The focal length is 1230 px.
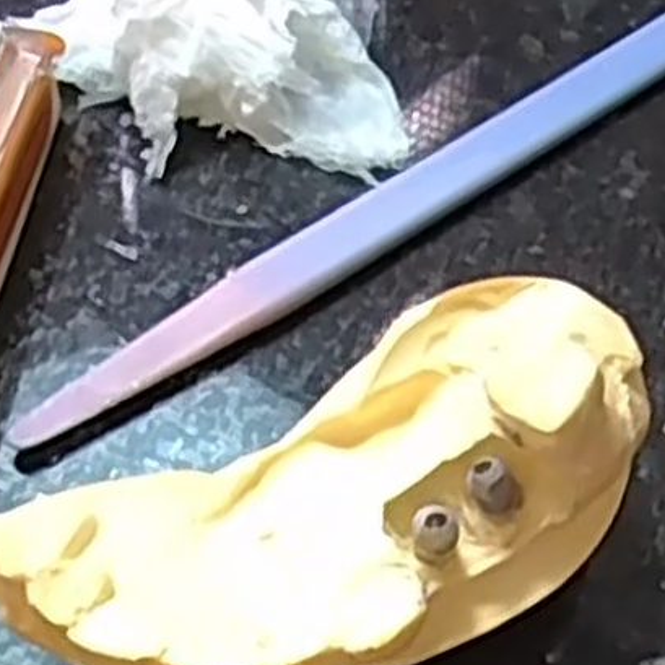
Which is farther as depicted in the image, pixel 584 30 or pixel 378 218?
pixel 584 30

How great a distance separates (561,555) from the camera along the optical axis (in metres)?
0.132

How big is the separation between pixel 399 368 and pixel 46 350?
0.051m

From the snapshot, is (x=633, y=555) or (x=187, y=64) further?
(x=187, y=64)

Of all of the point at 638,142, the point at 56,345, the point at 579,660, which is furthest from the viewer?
the point at 638,142

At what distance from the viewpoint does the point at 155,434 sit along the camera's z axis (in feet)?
0.515

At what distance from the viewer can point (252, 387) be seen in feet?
0.528

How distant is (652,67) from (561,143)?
2.3 centimetres

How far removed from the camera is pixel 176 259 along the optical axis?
0.173m

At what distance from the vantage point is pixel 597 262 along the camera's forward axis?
0.571 feet

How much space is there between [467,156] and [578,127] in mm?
19

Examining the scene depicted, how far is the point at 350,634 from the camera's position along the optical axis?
0.117m

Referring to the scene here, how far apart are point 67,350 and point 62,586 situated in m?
0.050

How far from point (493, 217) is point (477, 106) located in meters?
0.022

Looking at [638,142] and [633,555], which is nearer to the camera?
[633,555]

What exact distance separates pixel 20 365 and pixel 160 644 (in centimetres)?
5.8

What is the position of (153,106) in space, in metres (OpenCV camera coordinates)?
(-0.026, -0.033, 0.177)

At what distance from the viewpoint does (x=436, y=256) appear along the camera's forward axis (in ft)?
0.570

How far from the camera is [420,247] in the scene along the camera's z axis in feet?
0.572

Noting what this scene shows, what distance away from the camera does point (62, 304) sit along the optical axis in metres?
0.168

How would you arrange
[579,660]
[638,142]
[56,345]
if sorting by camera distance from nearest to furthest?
1. [579,660]
2. [56,345]
3. [638,142]

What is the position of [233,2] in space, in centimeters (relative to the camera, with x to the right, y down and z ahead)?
(-1.5, -4.9, 18.0)

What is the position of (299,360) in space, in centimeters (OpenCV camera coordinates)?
(-0.4, 0.4, 16.3)
